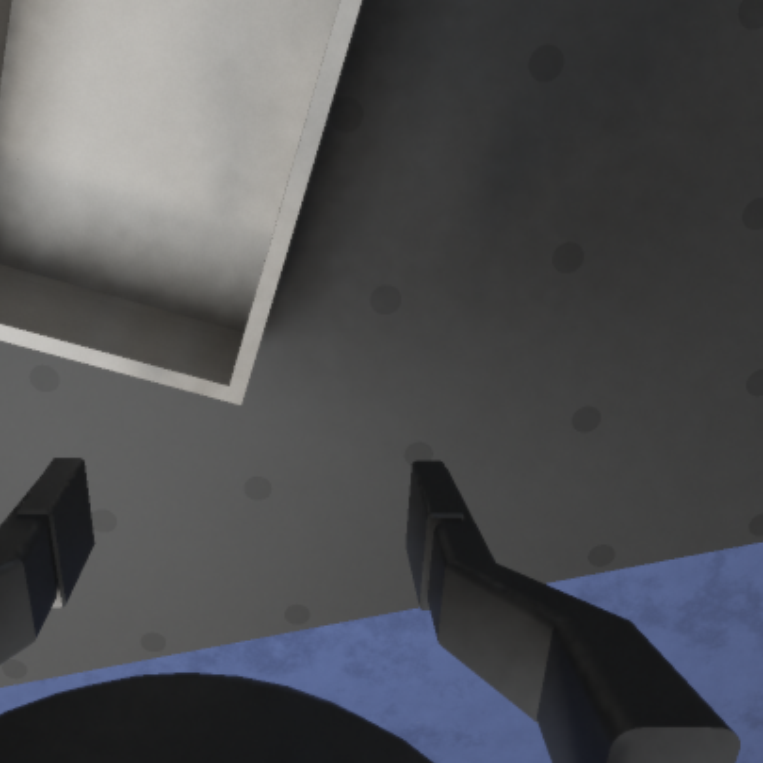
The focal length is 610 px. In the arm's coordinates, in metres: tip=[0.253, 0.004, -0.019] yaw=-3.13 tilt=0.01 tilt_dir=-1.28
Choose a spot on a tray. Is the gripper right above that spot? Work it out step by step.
Tray: at (110, 108)
Where the gripper would land: (269, 363)
Error right in the picture ~ -0.041 m
Error up in the picture ~ 0.073 m
Picture right, in the arm's axes = (cos(yaw), sin(yaw)) = (cos(-3.13), sin(-3.13)) = (-1.000, -0.012)
Picture up, in the arm's axes = (-sin(yaw), cos(yaw)) = (0.012, -1.000)
Move = error right * picture right + error up * picture up = -0.041 * (-1.000, -0.012) + 0.073 * (0.012, -1.000) = (0.042, -0.073) m
Goal = tip + move = (0.253, 0.004) + (0.042, -0.073) = (0.295, -0.069) m
Distance to move = sqrt(0.042**2 + (-0.073)**2) = 0.084 m
Lined up (within 0.02 m)? 0.084 >= 0.02, so no
